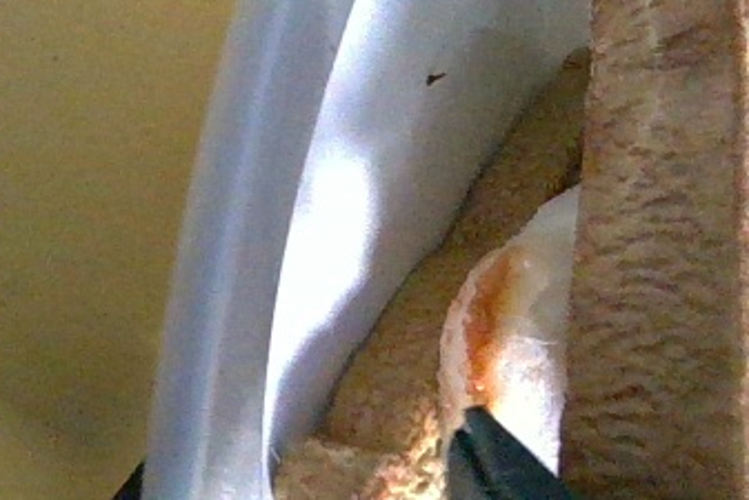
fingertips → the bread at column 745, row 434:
1.8 in
